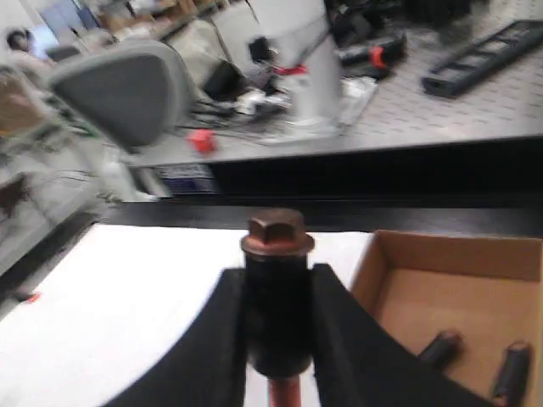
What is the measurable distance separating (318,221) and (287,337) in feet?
1.649

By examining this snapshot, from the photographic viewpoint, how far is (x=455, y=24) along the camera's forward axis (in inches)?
34.62

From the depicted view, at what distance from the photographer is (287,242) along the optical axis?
10.6 centimetres

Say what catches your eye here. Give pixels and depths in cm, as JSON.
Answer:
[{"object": "black sleeve", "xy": [276, 326], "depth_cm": 10.7}, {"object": "bolt", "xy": [277, 231], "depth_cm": 10.5}]

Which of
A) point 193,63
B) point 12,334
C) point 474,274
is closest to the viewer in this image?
point 474,274

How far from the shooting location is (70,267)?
82.6 centimetres

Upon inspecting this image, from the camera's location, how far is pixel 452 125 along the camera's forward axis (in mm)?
558

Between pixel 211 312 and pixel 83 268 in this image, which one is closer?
pixel 211 312

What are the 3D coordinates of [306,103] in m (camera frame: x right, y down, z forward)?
(0.054, -0.133, 0.677)

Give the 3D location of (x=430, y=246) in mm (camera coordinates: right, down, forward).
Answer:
(154, 60, 413)

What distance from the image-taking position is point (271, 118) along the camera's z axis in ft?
2.800

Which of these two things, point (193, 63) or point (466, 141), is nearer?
point (466, 141)

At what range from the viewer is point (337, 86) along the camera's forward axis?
67.2cm

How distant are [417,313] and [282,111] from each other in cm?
54.8

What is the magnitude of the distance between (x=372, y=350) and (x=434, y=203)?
495mm

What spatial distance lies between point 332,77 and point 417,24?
0.444 m

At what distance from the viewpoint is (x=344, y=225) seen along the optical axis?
0.575 m

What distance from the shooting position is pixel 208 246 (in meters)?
0.672
